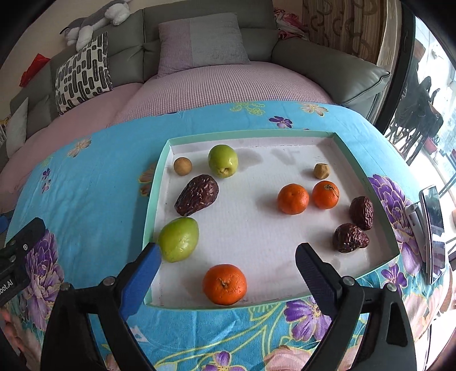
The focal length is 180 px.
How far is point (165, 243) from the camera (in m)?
0.150
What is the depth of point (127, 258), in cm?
17.5
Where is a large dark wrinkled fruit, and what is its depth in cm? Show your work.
Pixel: (197, 195)
Edges: (174, 208), (216, 182)
Size in pixels = sqrt((216 - 174)**2 + (208 - 182)**2) = 49 px
Actual size ~ 5.6 cm
Distance from the camera = focal length * actual size / size in pixels = 180 * 5.6 / 49 = 20.6 cm
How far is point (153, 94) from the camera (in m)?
0.448
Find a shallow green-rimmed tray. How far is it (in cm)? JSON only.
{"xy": [155, 183], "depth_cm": 20.7}
